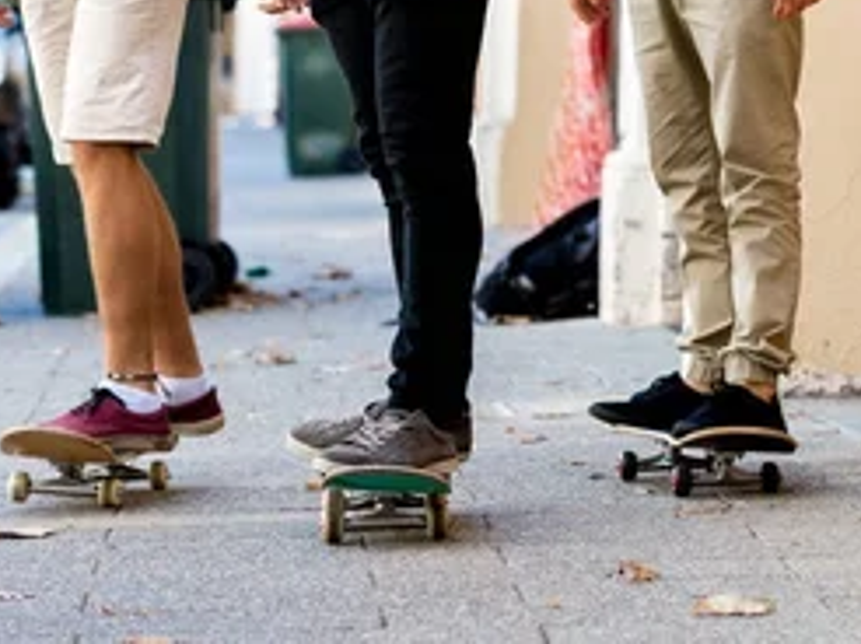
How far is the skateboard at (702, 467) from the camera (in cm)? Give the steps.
Opposite edges: (617, 461), (783, 478)
Physical span ~ 32.8 cm
Span in pixels = sqrt((783 - 617)**2 + (478 - 461)**2) = 167 px
Focal length ~ 3340 px
Distance from the camera = focal length * physical span / span in pixels = 3340 * 32.8 / 167 = 656.0 cm
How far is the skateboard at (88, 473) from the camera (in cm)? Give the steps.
Opposite edges: (0, 444), (172, 451)
Physical span ~ 33.7 cm
Span in pixels = sqrt((172 - 0)**2 + (451 - 444)**2) = 172 px
Distance from the camera = focal length * physical span / span in pixels = 3340 * 33.7 / 172 = 654.4 cm
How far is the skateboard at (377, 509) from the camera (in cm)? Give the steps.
Opposite edges: (320, 506), (448, 506)
Physical span ~ 22.6 cm
Span in pixels = 448 - 320 = 128 px
Distance from the camera = focal length * physical span / span in pixels = 3340 * 22.6 / 128 = 589.7 cm
